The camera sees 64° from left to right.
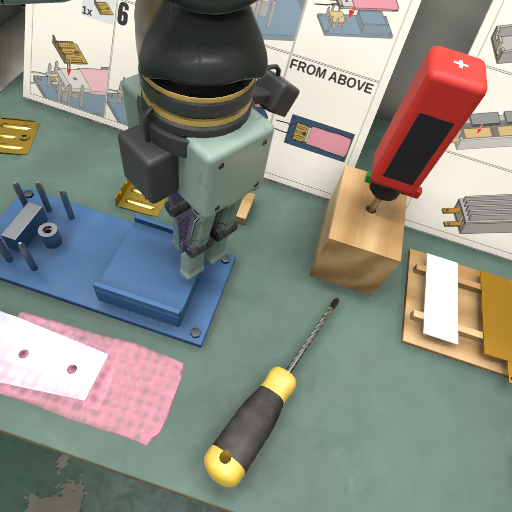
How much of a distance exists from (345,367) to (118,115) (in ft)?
1.295

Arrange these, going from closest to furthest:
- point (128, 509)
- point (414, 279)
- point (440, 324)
1. point (440, 324)
2. point (414, 279)
3. point (128, 509)

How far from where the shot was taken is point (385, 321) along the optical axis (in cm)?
41.9

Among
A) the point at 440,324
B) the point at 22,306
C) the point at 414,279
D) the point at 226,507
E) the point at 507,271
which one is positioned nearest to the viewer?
the point at 226,507

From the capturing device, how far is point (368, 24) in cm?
41.7

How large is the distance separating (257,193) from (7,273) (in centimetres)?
27.4

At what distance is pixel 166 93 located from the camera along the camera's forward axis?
0.665 feet

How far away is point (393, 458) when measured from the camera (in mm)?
347

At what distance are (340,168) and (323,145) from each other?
0.110 ft

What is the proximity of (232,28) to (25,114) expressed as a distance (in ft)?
1.415

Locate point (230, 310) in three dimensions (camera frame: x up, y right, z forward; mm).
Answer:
(-54, -25, 400)

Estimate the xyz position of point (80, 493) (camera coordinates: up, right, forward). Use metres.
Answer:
(-0.572, -0.423, 0.978)

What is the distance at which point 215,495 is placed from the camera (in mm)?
312

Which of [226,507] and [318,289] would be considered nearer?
[226,507]

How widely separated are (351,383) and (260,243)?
0.172 meters

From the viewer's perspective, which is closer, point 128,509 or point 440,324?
point 440,324

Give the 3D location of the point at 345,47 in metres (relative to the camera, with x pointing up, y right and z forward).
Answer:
(0.220, 0.094, 0.428)

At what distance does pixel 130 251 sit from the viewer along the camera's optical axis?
38.4 centimetres

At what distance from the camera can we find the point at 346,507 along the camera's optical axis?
0.321 meters

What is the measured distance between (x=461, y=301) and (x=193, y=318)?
0.945ft

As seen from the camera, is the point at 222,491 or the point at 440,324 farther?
the point at 440,324

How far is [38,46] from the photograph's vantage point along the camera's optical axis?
1.590 feet

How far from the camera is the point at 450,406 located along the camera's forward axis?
38.0 centimetres
